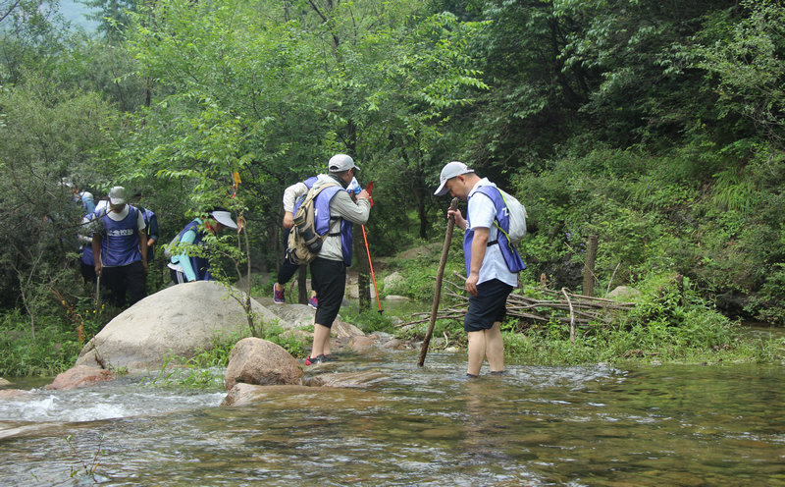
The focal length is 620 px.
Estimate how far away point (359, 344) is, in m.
9.35
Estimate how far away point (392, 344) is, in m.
9.18
